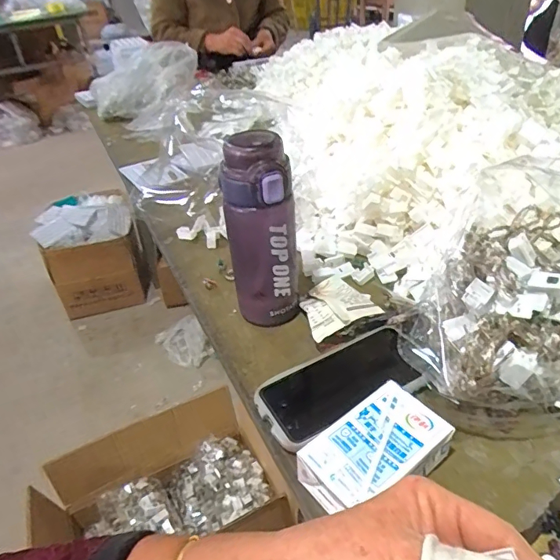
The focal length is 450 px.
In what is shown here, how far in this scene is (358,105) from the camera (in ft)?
2.172

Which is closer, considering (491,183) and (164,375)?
(491,183)

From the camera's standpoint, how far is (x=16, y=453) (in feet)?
3.909

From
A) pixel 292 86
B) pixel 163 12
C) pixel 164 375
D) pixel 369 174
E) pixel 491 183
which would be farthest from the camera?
pixel 163 12

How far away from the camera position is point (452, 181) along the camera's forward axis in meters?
0.555

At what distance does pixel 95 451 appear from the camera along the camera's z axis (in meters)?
0.872

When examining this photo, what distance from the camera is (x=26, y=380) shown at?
1.400 metres

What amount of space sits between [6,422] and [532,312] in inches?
54.49

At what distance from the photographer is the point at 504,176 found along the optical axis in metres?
0.540

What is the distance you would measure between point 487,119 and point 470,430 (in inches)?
15.30

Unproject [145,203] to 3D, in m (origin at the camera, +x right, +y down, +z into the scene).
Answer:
(-0.182, -0.103, 0.615)

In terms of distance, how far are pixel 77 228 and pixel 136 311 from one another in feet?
1.151

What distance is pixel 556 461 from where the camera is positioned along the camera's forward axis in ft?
1.209

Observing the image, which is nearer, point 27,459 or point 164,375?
point 27,459

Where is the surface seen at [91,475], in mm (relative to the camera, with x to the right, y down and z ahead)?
(-372, 386, 898)

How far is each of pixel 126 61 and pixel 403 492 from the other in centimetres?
127.9

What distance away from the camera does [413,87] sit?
631 mm

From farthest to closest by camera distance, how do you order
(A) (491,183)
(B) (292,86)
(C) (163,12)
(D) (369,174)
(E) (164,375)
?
(C) (163,12) > (E) (164,375) > (B) (292,86) > (D) (369,174) > (A) (491,183)

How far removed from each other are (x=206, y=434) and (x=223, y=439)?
0.121 feet

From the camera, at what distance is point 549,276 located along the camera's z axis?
1.221 ft

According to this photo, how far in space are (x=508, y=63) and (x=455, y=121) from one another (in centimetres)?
34.2

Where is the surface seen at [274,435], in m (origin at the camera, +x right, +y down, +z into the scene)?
(-0.004, 0.135, 0.393)

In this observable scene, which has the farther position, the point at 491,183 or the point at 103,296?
the point at 103,296
